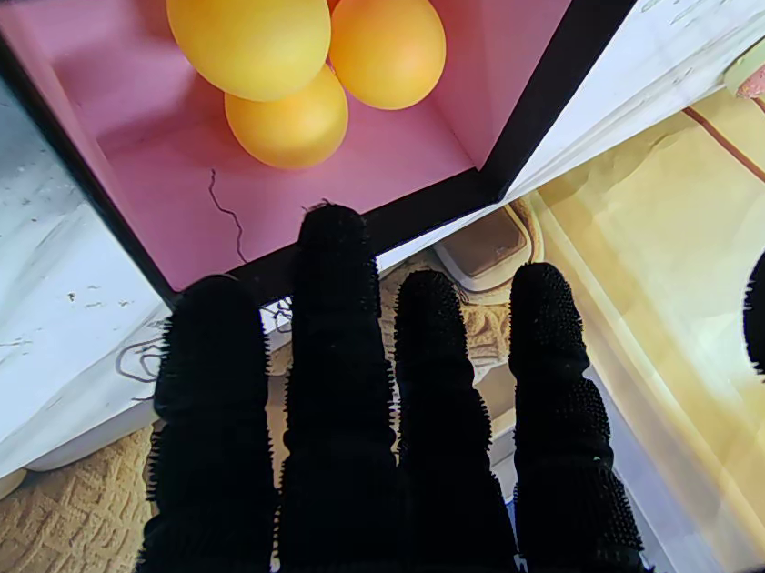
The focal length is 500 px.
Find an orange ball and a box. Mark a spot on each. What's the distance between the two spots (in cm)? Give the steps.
Orange ball: at (291, 128), depth ≈ 15.6 cm
Box: at (202, 210), depth ≈ 16.8 cm
Difference in the image plane ≈ 4.1 cm
Depth difference = 16.8 − 15.6 = 1.2 cm
Total distance = √(difference in the image plane² + depth difference²) = √(4.1² + 1.2²) = 4.3 cm
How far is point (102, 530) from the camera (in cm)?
51.6
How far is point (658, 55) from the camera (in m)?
0.376
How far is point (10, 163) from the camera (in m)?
0.153
